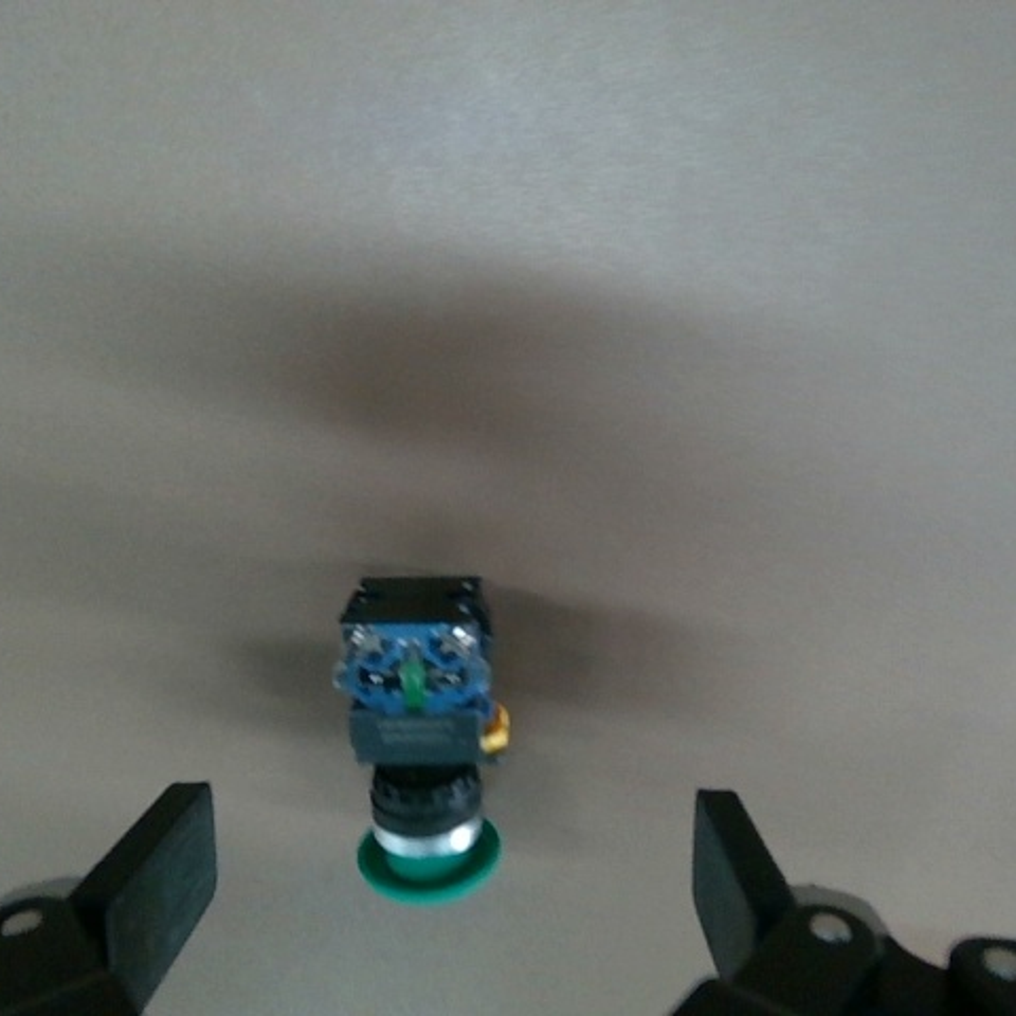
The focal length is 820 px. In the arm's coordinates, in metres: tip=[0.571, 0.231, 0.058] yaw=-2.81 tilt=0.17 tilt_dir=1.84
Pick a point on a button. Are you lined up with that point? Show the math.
Button: pixel (415, 710)
Spot straight below the gripper: (470, 716)
Error right in the picture ≈ -0.013 m
Error up in the picture ≈ 0.002 m
Picture right, in the arm's axes = (cos(yaw), sin(yaw)) = (cos(-2.81), sin(-2.81)) = (-0.946, -0.326)
Picture up, in the arm's axes = (-sin(yaw), cos(yaw)) = (0.326, -0.946)
Move = error right · picture right + error up · picture up = -0.013 · (-0.946, -0.326) + 0.002 · (0.326, -0.946) = (0.013, 0.002) m
New position = tip + move = (0.571, 0.231) + (0.013, 0.002) = (0.584, 0.233) m
Distance to move = √(0.013² + 0.002²) = 0.013 m
Lined up (within 0.02 m)? 0.013 < 0.02, so yes
